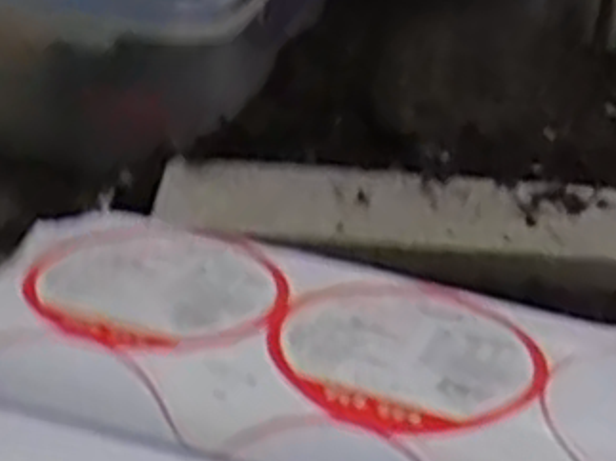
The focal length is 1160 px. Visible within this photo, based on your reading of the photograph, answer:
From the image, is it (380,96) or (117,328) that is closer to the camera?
(117,328)

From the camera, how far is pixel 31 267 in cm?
68.4

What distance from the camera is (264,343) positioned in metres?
0.63

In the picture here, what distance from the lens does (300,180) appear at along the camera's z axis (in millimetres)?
826

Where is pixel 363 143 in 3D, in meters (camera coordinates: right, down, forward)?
(0.042, -0.065, 0.874)

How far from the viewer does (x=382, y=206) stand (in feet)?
2.62

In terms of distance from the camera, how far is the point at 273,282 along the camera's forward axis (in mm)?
701

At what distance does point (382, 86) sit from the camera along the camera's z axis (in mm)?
925

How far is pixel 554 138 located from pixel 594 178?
0.146ft

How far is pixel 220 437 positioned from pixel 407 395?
0.323ft

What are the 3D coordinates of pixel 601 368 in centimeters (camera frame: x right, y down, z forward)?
(17.2, 8.1, 68.1)

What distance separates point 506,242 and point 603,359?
12.3 centimetres

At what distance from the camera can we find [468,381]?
621 mm

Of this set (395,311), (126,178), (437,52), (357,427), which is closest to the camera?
(357,427)

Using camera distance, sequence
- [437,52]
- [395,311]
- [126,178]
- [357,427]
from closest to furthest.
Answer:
[357,427] → [395,311] → [126,178] → [437,52]

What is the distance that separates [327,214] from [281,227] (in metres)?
0.03

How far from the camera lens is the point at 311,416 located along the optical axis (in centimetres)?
59.2

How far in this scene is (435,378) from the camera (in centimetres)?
62.1

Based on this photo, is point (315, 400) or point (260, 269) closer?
point (315, 400)

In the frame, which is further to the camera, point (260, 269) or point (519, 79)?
point (519, 79)

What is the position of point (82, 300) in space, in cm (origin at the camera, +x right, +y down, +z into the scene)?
(-12.7, 3.9, 66.5)

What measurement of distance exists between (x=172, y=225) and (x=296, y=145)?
5.78 inches

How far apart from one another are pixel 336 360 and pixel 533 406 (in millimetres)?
106
